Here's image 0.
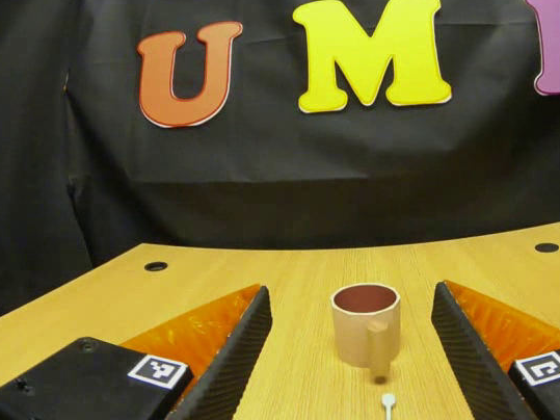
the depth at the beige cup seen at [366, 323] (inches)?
12.0 in
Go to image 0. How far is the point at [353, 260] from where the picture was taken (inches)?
25.6 in
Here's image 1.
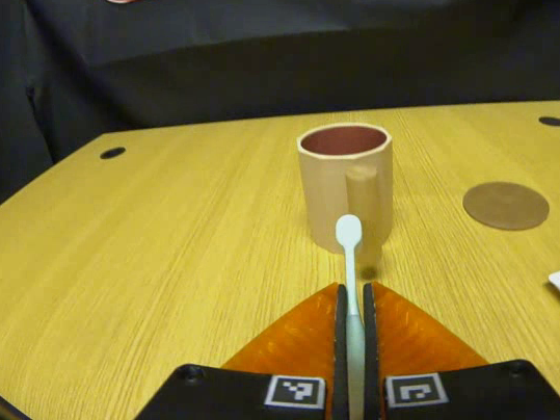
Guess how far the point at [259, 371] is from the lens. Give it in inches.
3.7 in
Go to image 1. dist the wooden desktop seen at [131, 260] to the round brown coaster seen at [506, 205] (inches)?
14.5 in
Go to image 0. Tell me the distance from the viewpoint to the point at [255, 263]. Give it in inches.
27.1 in
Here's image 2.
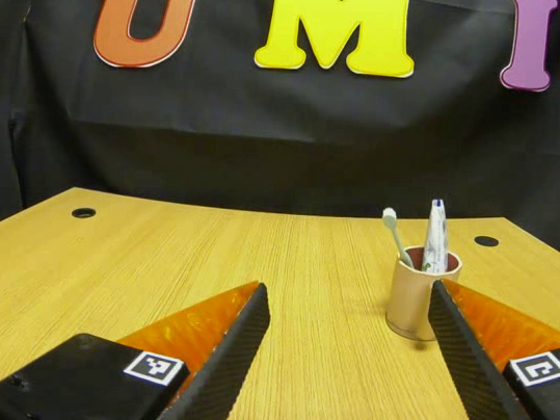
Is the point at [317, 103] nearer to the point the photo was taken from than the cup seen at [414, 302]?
No
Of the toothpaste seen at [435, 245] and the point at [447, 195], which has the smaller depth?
The toothpaste seen at [435, 245]
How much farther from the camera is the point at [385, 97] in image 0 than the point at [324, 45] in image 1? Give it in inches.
3.9 in
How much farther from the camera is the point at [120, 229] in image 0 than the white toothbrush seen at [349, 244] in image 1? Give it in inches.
27.5 in
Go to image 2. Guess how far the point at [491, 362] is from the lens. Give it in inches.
2.7 in
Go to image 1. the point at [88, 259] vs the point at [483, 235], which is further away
The point at [88, 259]
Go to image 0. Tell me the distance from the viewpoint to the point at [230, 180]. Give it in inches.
30.0 in
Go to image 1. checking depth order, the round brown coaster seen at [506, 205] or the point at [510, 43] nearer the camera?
The round brown coaster seen at [506, 205]
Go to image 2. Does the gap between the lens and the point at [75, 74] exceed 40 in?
No
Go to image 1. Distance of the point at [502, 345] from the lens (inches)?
6.3 in
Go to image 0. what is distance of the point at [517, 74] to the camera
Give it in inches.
20.9 in
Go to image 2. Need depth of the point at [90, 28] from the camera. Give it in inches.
20.3 in
